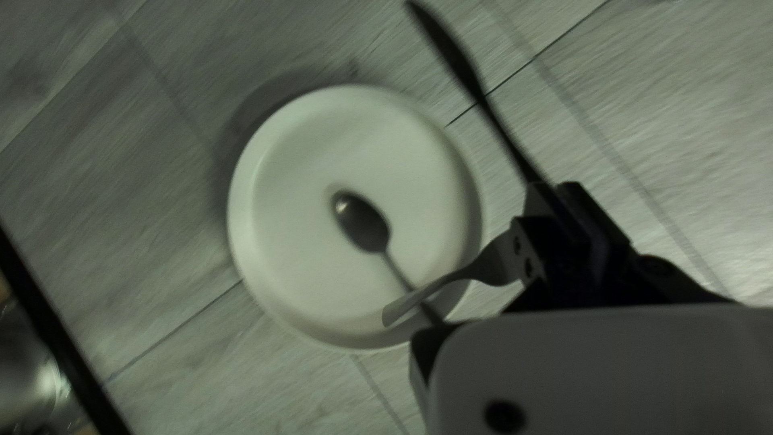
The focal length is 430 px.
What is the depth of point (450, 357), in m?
0.080
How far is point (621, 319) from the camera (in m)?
0.083
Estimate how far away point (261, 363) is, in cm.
46.1
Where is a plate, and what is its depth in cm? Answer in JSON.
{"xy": [352, 139], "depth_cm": 42.2}
